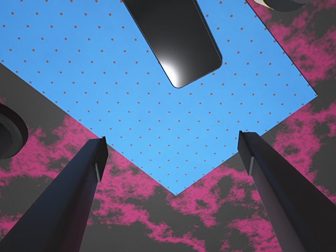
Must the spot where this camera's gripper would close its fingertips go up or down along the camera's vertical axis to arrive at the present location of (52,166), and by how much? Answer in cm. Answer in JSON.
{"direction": "down", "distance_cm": 6.3}

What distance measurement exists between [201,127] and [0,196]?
392mm

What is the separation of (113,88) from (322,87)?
11.82 inches

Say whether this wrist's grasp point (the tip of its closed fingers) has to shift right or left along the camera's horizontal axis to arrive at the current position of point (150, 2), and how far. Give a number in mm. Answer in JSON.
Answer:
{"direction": "left", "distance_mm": 23}

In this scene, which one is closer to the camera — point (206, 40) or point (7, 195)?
point (206, 40)

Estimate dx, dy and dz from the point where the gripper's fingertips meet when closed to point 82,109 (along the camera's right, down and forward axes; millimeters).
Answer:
(-130, -31, 303)

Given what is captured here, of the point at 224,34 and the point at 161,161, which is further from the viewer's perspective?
the point at 161,161

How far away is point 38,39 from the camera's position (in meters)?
0.354

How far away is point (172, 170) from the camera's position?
465 millimetres

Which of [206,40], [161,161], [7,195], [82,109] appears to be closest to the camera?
[206,40]

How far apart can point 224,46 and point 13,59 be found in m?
0.284

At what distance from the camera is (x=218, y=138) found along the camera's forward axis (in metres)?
0.432

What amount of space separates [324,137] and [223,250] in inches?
12.52

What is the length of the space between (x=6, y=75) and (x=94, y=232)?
1.126 feet

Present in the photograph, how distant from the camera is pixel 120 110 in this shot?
407 mm

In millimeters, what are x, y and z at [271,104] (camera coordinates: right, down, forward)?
(153, -32, 402)

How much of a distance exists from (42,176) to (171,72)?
29.7 cm

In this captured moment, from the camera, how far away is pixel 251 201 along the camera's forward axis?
508 mm

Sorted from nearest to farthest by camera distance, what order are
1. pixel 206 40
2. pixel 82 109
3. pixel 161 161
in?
pixel 206 40
pixel 82 109
pixel 161 161

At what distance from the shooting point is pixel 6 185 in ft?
1.597

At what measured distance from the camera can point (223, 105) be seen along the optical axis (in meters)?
0.403

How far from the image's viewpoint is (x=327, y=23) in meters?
0.347

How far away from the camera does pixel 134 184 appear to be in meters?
0.486

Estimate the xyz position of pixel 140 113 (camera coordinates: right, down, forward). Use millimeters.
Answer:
(-42, -18, 410)

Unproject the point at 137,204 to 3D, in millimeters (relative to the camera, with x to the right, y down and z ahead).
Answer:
(-57, 148, 511)

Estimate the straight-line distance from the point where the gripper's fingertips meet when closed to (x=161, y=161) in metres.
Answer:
0.357
